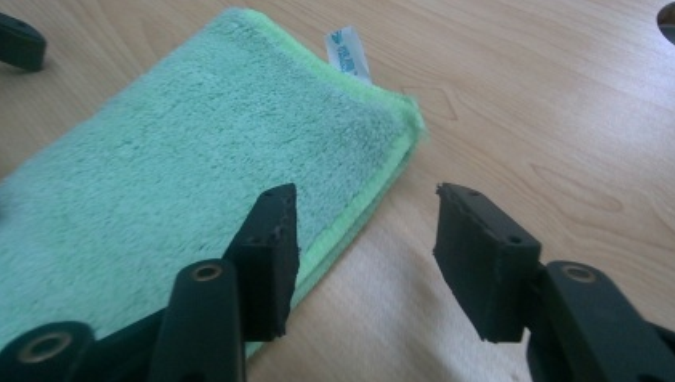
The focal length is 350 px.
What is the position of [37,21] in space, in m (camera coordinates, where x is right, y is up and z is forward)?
(-0.179, 0.101, 0.207)

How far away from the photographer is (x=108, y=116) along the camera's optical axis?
0.155 metres

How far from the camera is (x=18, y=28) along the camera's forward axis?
0.171 m

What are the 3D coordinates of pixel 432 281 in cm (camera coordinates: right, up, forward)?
(3.4, -3.3, 12.7)

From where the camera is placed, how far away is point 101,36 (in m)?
0.198

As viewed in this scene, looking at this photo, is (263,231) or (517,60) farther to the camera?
(517,60)

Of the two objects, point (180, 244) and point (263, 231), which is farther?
point (180, 244)

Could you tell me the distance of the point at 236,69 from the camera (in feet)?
0.530

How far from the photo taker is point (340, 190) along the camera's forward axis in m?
0.138

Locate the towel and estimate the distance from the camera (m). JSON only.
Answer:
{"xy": [181, 167], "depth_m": 0.146}

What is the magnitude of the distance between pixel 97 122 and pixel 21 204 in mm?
44

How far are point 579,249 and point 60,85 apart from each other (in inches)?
9.98

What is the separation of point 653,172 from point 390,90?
116 mm

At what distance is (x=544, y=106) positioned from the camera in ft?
0.531

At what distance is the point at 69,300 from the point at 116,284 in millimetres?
14

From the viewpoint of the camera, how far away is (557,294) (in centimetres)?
6.2

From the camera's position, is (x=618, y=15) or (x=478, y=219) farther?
(x=618, y=15)

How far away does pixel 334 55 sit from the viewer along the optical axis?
0.594ft

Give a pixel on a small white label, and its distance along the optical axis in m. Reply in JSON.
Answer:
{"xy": [348, 53], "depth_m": 0.181}
